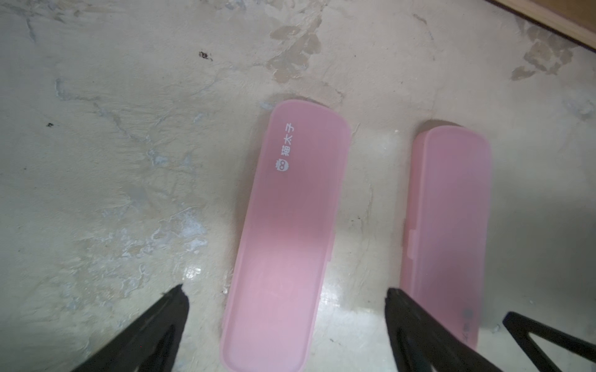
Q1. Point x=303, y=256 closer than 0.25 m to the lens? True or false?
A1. true

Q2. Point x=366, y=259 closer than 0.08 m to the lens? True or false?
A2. false

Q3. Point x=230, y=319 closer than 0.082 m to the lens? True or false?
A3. false

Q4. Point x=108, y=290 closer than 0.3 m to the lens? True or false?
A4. true

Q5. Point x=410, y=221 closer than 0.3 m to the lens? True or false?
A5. true

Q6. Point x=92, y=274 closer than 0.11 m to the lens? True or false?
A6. false

